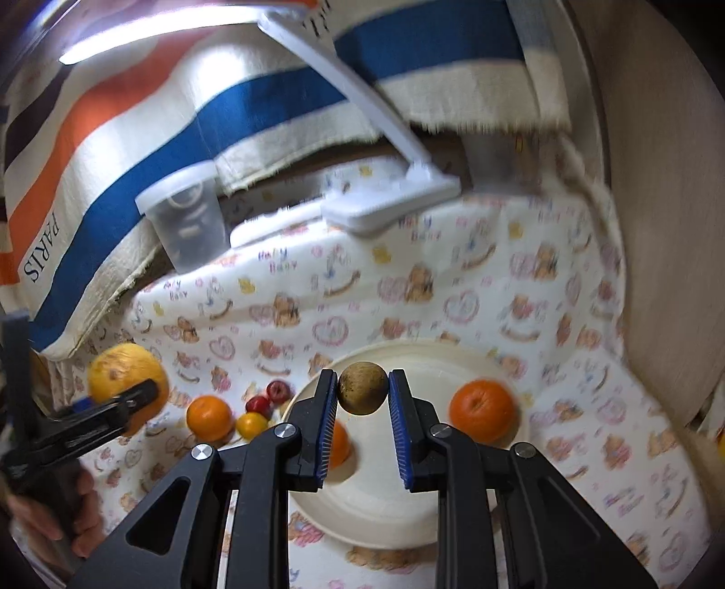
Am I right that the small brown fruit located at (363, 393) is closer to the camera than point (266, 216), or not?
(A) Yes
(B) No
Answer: A
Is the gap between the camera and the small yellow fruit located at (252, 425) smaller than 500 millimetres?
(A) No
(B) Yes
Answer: B
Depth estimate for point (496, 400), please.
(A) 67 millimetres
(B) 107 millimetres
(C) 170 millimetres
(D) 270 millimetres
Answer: C
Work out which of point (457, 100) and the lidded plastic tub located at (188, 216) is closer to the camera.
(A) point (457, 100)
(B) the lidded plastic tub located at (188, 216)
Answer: A
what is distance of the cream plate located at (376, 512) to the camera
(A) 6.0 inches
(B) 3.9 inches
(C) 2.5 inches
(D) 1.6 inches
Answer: A
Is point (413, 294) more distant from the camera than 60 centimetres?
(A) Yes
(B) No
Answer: B
